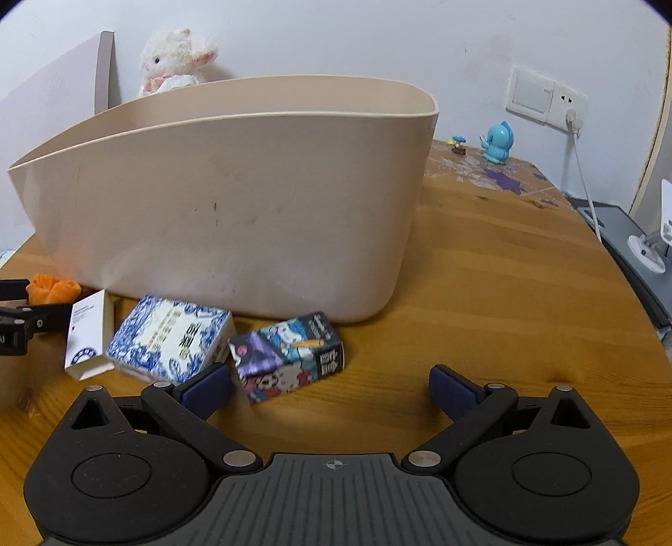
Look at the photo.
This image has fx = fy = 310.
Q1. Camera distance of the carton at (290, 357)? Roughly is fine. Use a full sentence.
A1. The scene depth at the carton at (290, 357) is 14 cm.

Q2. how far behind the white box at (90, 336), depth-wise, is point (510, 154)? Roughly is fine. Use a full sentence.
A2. Relative to the white box at (90, 336), point (510, 154) is further back by 33 cm.

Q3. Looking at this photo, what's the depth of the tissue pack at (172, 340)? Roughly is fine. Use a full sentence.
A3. The distance between the lens and the tissue pack at (172, 340) is 14 cm.

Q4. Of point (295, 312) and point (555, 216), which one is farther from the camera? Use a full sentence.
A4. Between point (555, 216) and point (295, 312), the greater distance from the camera belongs to point (555, 216).

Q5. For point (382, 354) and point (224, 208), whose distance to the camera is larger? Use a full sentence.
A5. In terms of distance to the camera, between point (382, 354) and point (224, 208) the larger belongs to point (382, 354).

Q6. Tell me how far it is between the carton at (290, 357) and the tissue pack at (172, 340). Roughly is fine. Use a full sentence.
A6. The estimated distance from the tissue pack at (172, 340) to the carton at (290, 357) is 6 cm.

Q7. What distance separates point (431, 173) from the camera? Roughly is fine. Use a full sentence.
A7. The scene depth at point (431, 173) is 36 cm.

